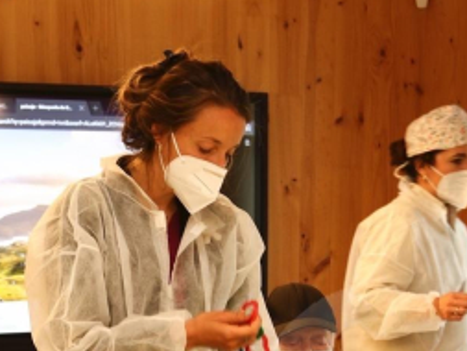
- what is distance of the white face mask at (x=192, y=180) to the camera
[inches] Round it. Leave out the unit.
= 116
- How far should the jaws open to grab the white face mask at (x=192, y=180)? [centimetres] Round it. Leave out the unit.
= 9
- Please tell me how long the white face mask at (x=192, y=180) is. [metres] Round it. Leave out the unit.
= 0.16
